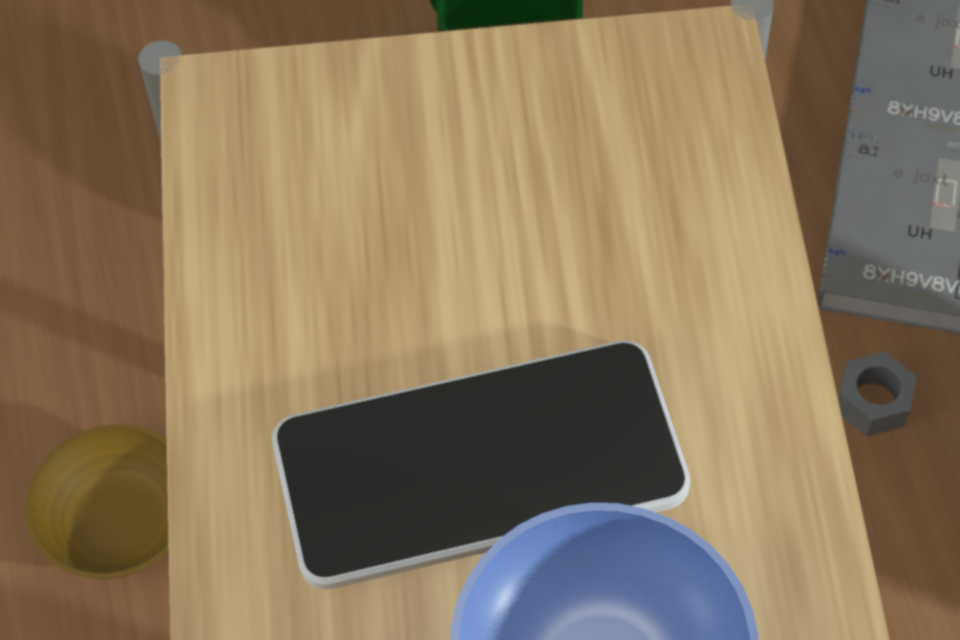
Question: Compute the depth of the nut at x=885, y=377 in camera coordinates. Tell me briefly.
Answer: That's 43.4 inches.

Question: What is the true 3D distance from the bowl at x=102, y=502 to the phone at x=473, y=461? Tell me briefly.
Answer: It comes to 15.8 inches.

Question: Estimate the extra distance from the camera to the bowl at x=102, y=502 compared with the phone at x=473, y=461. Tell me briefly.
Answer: by 13.4 inches

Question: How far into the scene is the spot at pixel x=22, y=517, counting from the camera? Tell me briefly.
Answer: It's roughly 42.6 inches from the lens.

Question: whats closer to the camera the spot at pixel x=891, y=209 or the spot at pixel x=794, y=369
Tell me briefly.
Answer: The spot at pixel x=794, y=369 sits closer.

